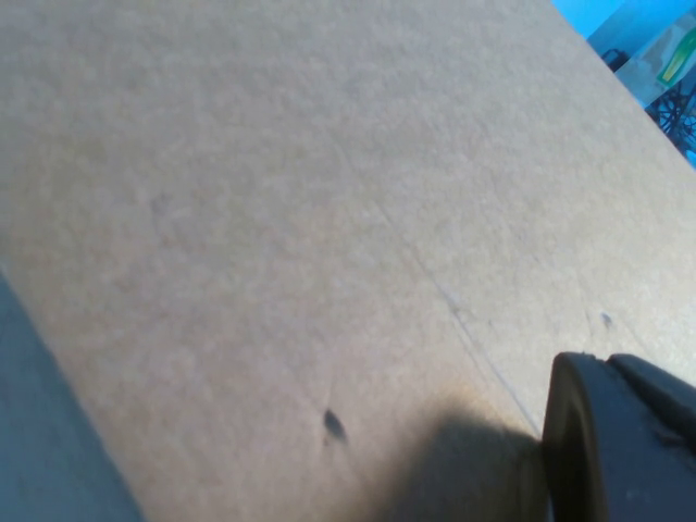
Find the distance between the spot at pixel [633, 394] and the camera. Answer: 10.0 cm
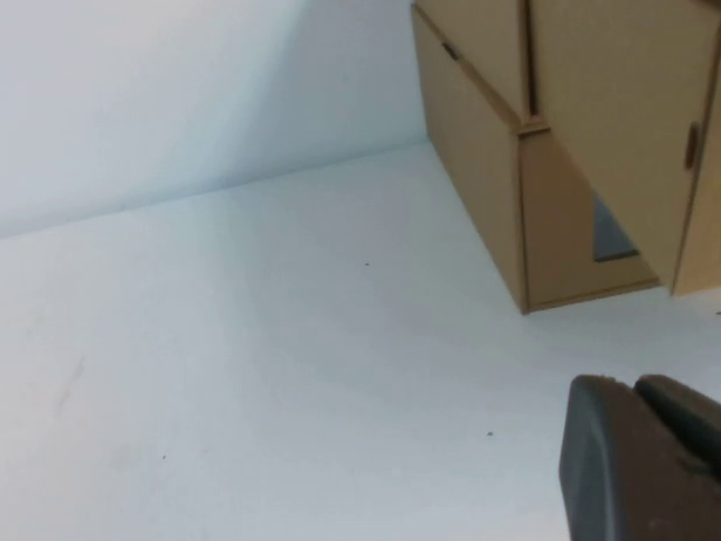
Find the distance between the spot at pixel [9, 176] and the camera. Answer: 69.9 cm
